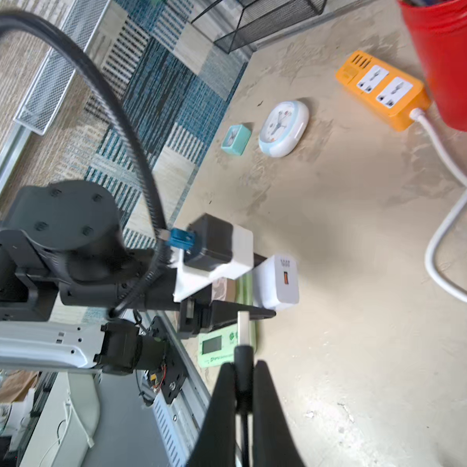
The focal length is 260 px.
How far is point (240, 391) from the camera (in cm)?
8.5
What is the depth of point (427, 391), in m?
0.245
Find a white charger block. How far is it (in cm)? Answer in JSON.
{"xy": [276, 274], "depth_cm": 27.2}
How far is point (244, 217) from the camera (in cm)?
53.8
